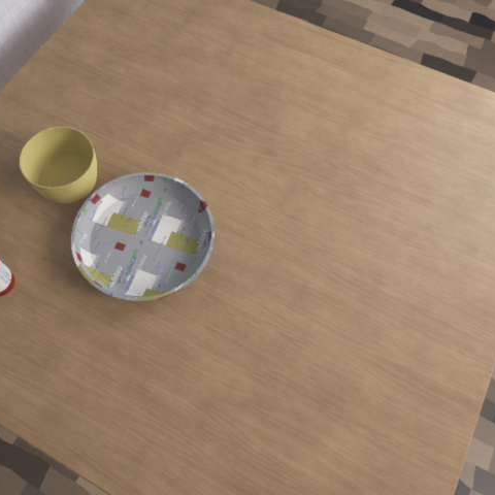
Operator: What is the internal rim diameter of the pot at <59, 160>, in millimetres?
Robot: 107 mm
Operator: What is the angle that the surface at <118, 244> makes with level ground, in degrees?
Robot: 0°
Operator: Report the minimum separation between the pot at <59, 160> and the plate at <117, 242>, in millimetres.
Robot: 15 mm
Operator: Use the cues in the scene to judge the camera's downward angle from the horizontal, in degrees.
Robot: 65°
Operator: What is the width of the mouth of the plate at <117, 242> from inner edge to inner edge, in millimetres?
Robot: 197 mm
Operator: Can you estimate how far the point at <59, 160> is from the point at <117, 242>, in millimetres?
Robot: 182 mm
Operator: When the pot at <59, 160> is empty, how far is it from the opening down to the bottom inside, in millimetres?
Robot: 57 mm
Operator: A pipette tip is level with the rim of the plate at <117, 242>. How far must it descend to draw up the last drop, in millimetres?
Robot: 23 mm
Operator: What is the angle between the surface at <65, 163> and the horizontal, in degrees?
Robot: 0°
